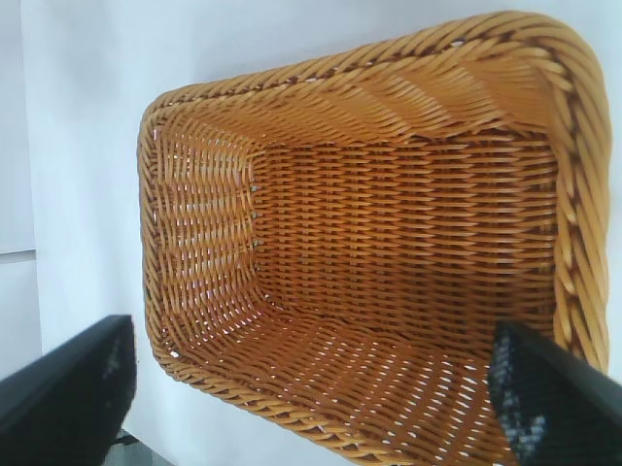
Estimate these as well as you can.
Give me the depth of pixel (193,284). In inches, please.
14.3 in

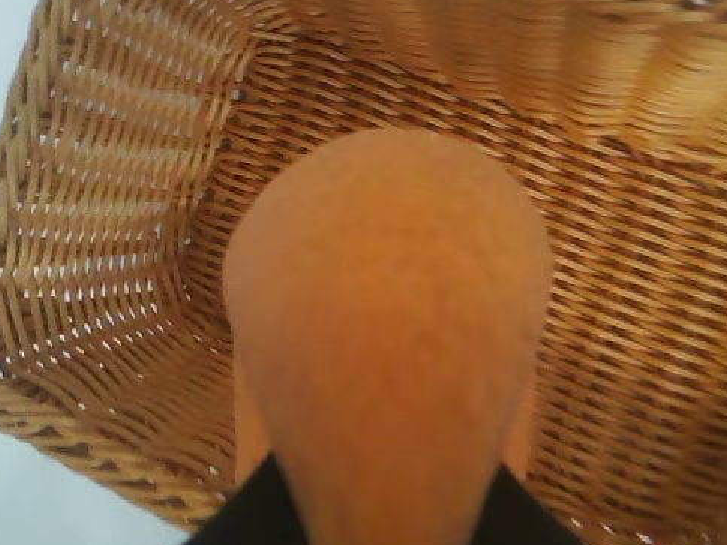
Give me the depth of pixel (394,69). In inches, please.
11.3 in

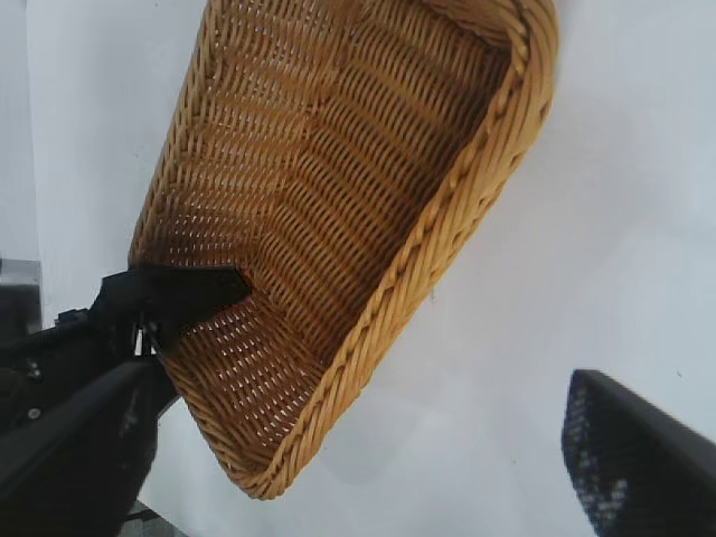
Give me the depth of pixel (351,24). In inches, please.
13.2 in

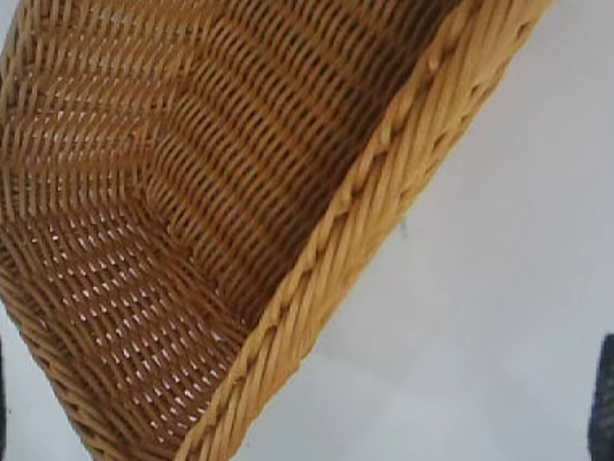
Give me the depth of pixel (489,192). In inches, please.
11.4 in

